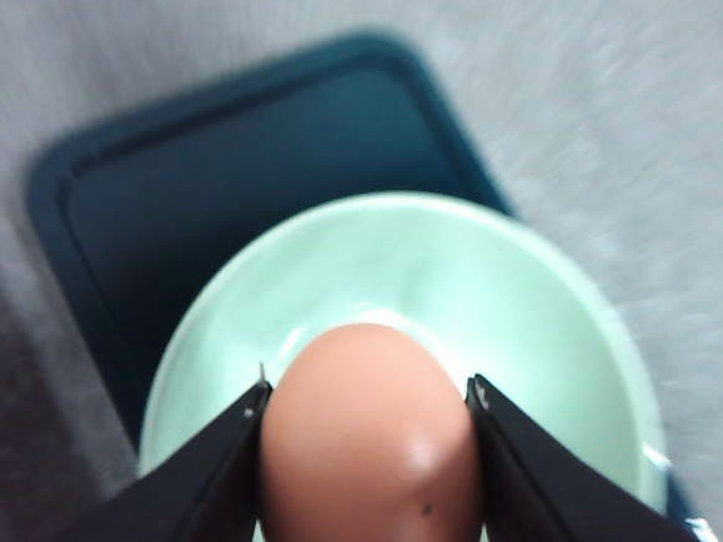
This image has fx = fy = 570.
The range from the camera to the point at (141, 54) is 23 cm.
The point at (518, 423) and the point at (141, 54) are 20 cm apart.
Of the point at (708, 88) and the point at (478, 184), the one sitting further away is the point at (708, 88).
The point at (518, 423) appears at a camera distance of 10 cm.
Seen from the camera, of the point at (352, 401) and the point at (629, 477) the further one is the point at (629, 477).
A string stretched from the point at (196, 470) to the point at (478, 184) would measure 18 cm.
